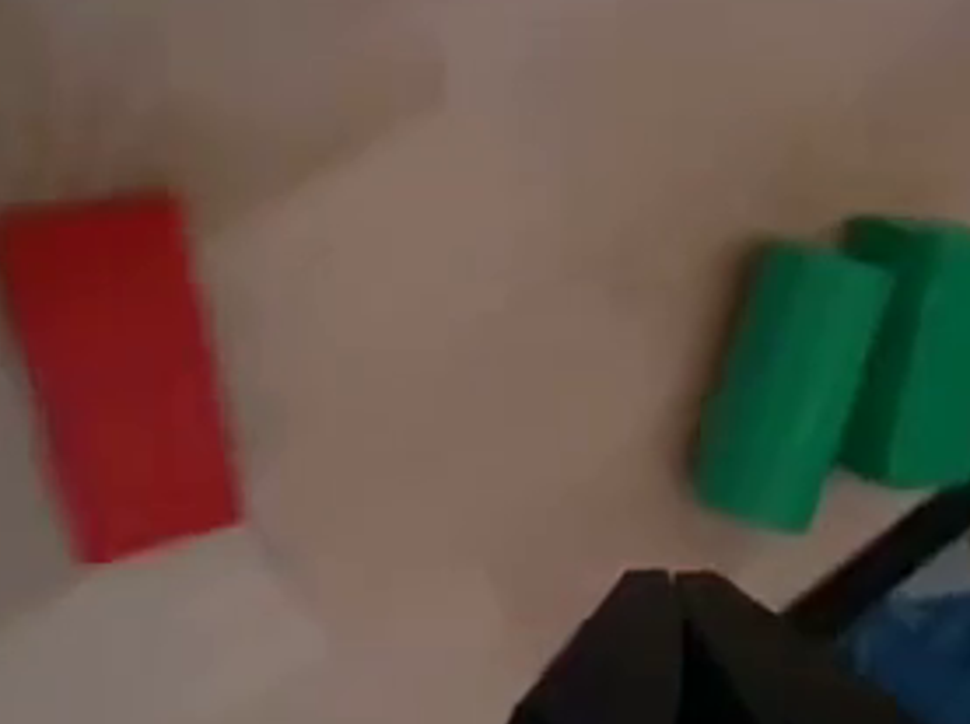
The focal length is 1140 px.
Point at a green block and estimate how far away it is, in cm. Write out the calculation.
Location: (954, 264)
Endpoints: (931, 484), (935, 222)
Span in the image = √((935 - 931)² + (484 - 222)²) = 262 px
Real span ≈ 6.3 cm
Distance from the camera = focal length · real span / span in the image = 1140 · 6.3 / 262 = 27.4 cm
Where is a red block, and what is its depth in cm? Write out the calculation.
Location: (96, 271)
Endpoints: (77, 205), (173, 538)
Span in the image = √((173 - 77)² + (538 - 205)²) = 347 px
Real span ≈ 5.9 cm
Distance from the camera = focal length · real span / span in the image = 1140 · 5.9 / 347 = 19.4 cm
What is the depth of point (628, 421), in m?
0.265
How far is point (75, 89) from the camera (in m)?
0.187
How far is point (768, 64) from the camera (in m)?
0.256
